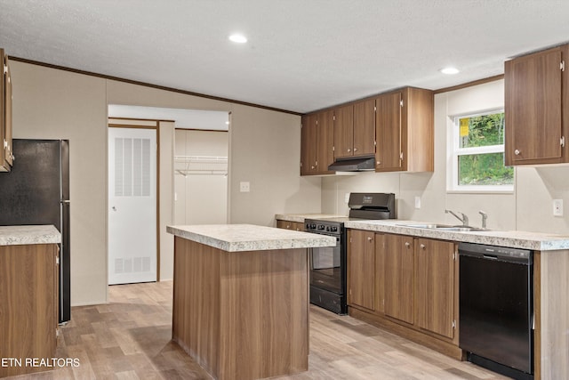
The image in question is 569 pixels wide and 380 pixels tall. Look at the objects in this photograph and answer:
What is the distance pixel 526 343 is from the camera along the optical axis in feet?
9.56

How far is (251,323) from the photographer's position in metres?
2.94

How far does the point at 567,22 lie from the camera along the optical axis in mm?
2773

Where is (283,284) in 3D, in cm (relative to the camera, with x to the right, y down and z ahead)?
(-1, 59, 304)

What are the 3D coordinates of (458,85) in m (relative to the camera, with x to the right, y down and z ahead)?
(1.53, -0.92, 4.29)

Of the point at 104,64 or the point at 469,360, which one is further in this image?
the point at 104,64

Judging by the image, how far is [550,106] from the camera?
10.4 feet

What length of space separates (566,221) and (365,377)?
178cm

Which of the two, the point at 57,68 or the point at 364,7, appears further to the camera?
the point at 57,68

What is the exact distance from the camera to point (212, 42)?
3633 millimetres

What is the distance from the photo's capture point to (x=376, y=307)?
4266 mm

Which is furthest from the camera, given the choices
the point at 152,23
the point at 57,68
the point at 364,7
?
the point at 57,68

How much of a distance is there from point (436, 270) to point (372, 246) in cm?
79

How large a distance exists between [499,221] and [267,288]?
81.1 inches

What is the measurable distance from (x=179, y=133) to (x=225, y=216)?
1411mm

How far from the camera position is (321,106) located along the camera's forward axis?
566cm

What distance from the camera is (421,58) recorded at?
11.9ft

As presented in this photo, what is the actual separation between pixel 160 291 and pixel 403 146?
3314mm

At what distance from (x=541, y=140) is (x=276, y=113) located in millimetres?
3353

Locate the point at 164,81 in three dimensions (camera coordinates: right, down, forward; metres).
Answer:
(-1.24, -1.12, 5.06)

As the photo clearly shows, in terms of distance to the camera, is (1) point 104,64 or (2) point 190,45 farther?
(1) point 104,64

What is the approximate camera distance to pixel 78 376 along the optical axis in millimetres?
3066

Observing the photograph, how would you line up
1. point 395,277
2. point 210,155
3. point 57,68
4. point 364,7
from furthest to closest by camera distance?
point 210,155 → point 57,68 → point 395,277 → point 364,7
